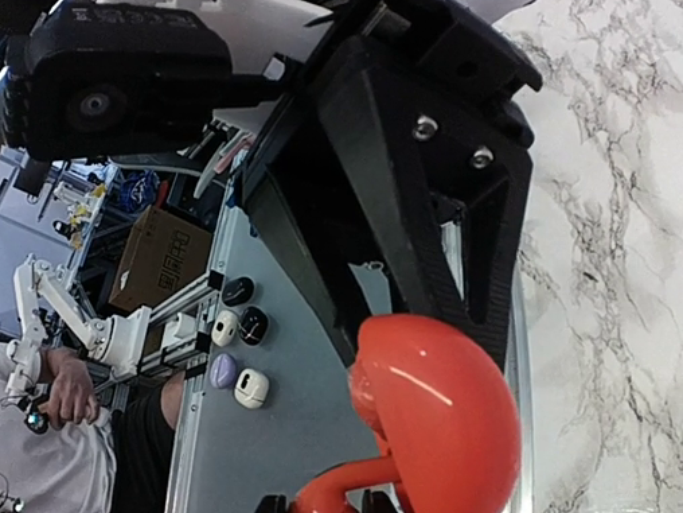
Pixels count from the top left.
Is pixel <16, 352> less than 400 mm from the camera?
No
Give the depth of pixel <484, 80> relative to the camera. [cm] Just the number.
12.6
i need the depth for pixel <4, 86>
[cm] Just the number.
7.7
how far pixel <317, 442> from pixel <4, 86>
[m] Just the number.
0.421
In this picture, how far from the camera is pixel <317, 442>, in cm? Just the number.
43.3
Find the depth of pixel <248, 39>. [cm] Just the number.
12.4
